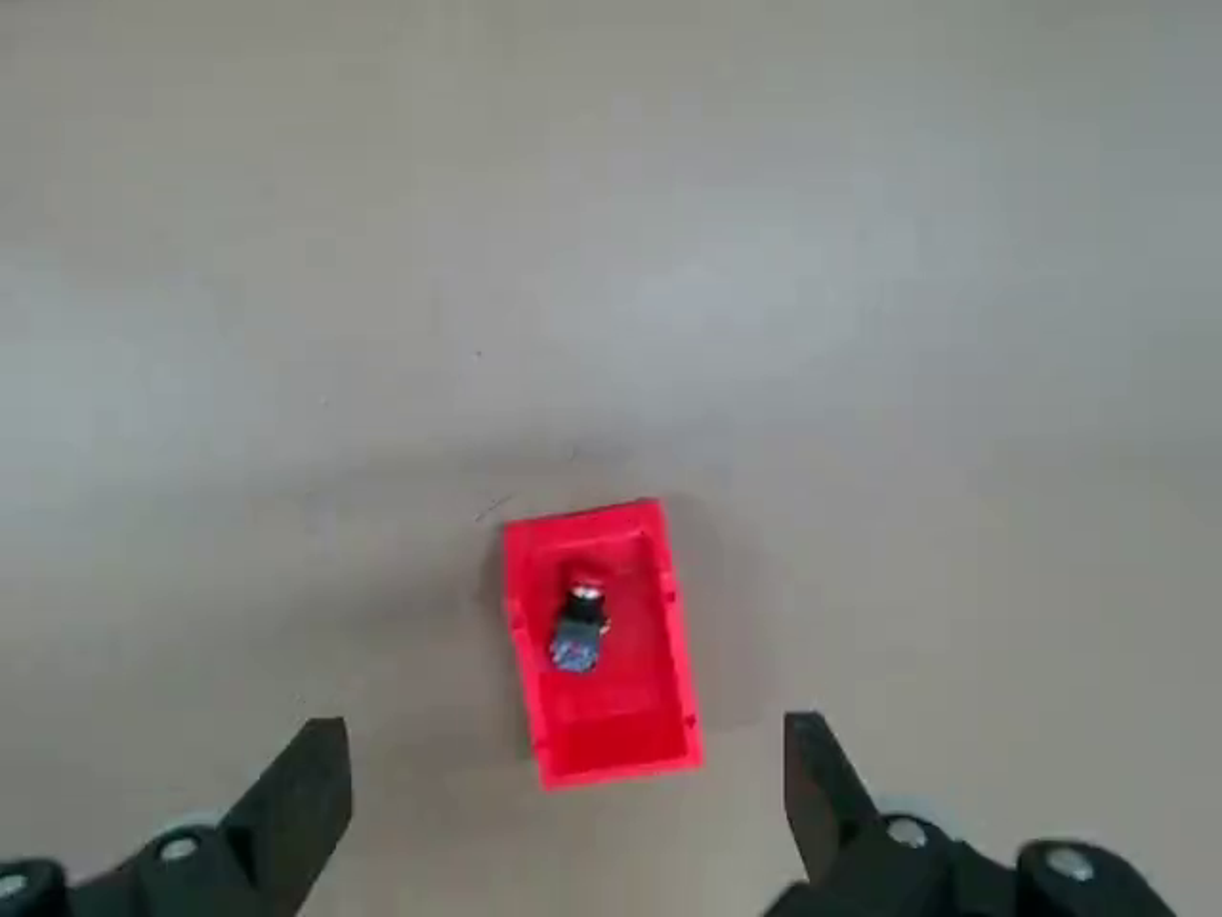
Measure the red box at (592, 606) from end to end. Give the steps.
Real size ≈ 18.8 cm
Edges: (577, 512), (621, 778)
Size in pixels = sqrt((621 - 577)^2 + (778 - 512)^2) = 270 px
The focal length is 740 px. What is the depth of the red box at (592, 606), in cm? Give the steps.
Distance = focal length * real size / size in pixels = 740 * 18.8 / 270 = 51.5 cm
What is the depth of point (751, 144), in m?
0.522
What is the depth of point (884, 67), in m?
0.516
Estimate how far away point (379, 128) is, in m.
0.518
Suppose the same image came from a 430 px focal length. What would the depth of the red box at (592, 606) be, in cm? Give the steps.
Distance = focal length * real size / size in pixels = 430 * 18.8 / 270 = 29.9 cm
